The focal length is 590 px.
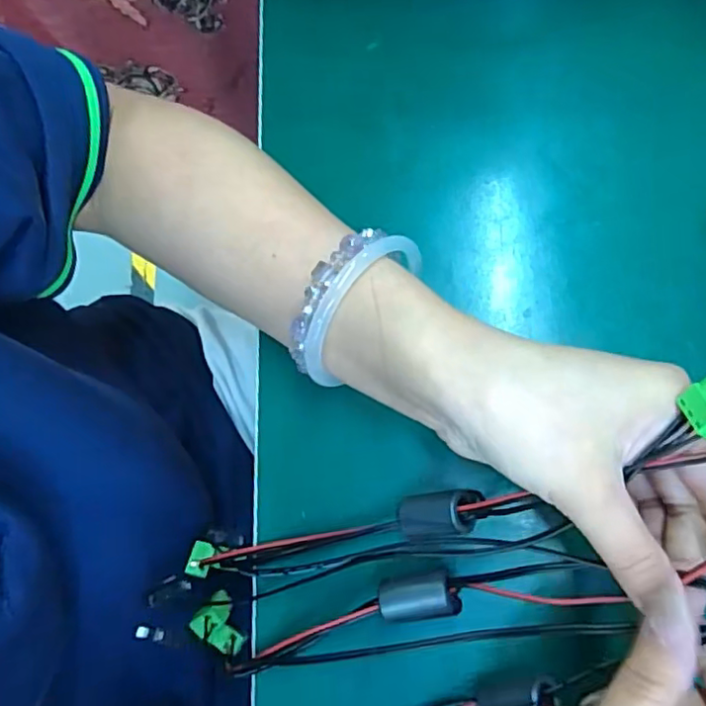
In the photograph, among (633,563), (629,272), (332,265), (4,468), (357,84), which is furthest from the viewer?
(357,84)

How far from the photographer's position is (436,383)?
7.37 inches

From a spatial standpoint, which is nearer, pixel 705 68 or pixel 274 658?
pixel 274 658

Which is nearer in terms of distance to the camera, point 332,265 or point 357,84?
point 332,265

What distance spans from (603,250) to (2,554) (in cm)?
27.8

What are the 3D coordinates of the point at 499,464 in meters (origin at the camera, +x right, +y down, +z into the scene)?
(0.048, 0.035, 0.184)

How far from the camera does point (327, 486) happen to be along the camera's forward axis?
0.882 ft

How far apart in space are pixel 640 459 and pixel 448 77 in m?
0.220

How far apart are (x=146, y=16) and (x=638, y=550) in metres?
0.566

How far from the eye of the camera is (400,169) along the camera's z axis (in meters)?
0.296

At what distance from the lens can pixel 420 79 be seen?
304 millimetres

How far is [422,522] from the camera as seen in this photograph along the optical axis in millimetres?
241

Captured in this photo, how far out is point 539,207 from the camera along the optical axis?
280 mm

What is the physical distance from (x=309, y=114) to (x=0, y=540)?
22.9 cm

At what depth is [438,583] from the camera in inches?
9.15

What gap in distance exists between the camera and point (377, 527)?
0.836ft

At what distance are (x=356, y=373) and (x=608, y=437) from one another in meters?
0.091

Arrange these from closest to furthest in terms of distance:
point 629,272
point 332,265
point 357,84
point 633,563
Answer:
point 633,563 < point 332,265 < point 629,272 < point 357,84

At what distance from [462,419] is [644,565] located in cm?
7.1

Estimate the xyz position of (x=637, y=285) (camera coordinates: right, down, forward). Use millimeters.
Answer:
(138, -33, 268)

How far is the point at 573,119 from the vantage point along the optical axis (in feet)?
0.944

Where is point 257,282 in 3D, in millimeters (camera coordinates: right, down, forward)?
(-34, -28, 235)

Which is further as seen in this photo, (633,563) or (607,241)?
(607,241)
